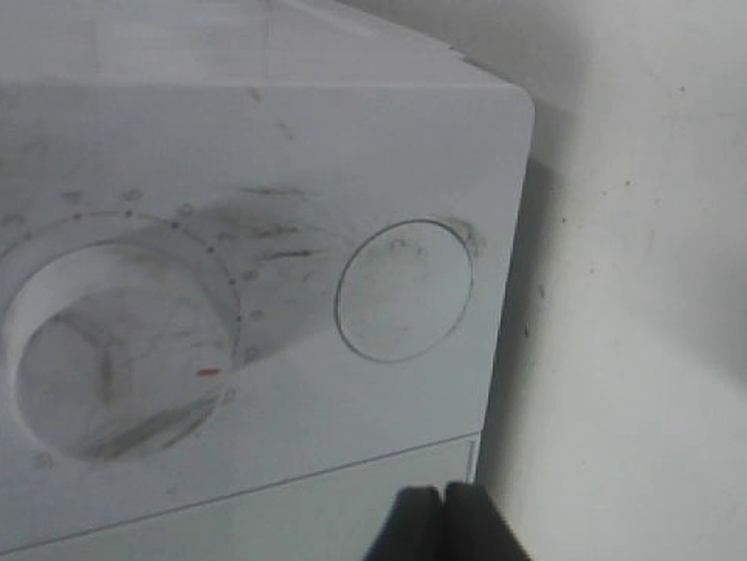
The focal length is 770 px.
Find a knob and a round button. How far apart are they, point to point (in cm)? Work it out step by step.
Knob: pixel (118, 354), depth: about 13.5 cm
Round button: pixel (403, 289), depth: about 17.9 cm
Gap in the image plane: about 5.0 cm
Depth gap = 17.9 - 13.5 = 4.4 cm
Straight-line distance = sqrt(gap in the image plane^2 + depth gap^2) = sqrt(5.0^2 + 4.4^2) = 6.7 cm
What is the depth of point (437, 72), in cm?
17.5
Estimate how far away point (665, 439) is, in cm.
17.7
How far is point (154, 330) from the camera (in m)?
0.136
